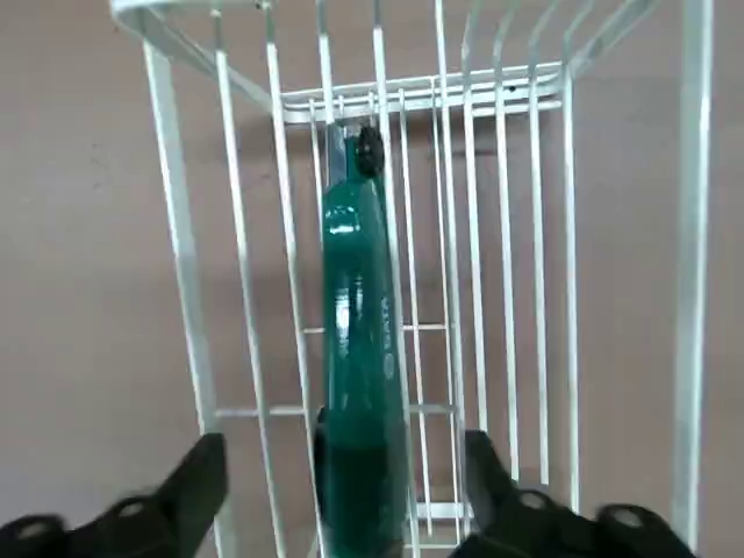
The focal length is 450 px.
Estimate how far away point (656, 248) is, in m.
0.29
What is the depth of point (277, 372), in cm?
33.5
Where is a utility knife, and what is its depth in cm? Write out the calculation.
Position in the image: (355, 348)
Endpoints: (323, 341), (396, 341)
Size in the image = 396 − 323 = 73 px
Real size ≈ 2.4 cm
Distance from the camera = focal length × real size ÷ size in the image = 450 × 2.4 ÷ 73 = 14.8 cm
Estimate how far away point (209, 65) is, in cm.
18.0
